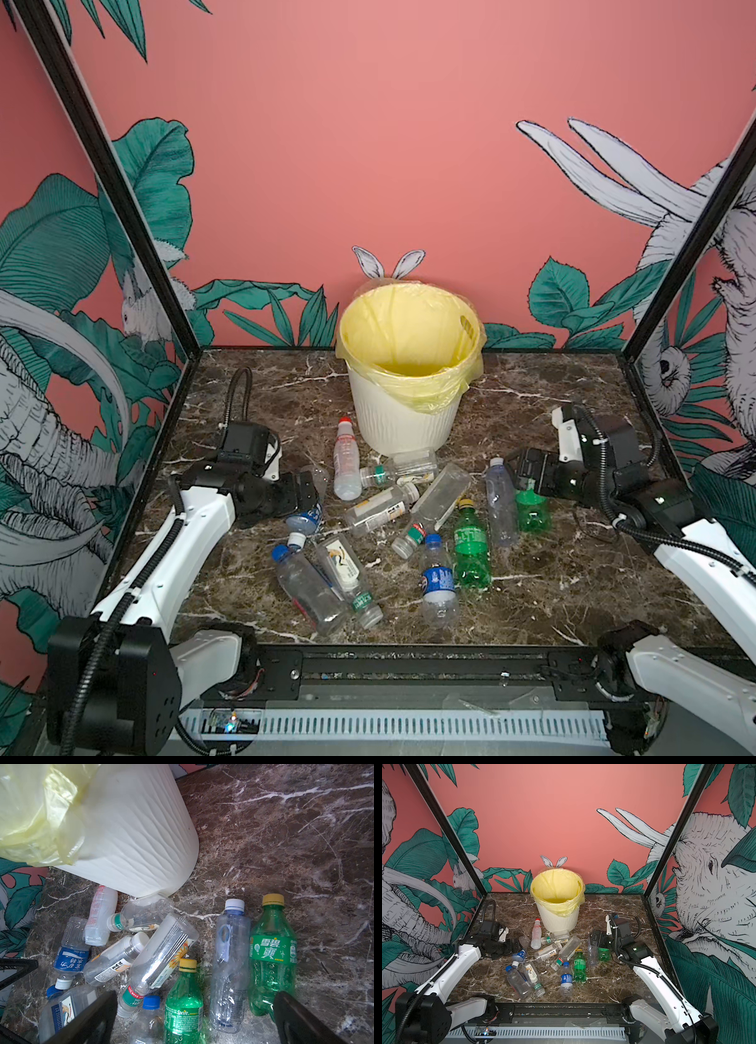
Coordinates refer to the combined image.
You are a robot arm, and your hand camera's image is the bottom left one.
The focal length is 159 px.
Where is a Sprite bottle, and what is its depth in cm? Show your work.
Position in the image: (183, 1009)
Edge pixels: (165, 1001), (203, 1003)
Apparent size = sqrt((203 - 165)^2 + (1003 - 1001)^2) = 38 px
Actual size: about 5.9 cm
Distance from the camera = focal length * actual size / apparent size = 159 * 5.9 / 38 = 24.7 cm
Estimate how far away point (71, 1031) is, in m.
0.064
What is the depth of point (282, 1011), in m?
0.086
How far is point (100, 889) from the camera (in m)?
0.390
